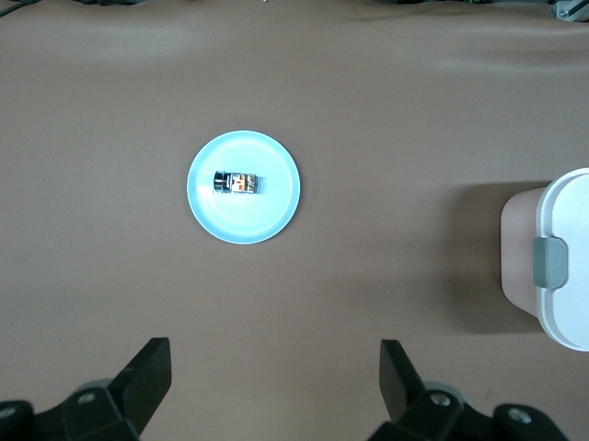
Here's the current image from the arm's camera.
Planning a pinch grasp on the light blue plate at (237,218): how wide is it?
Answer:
about 185 millimeters
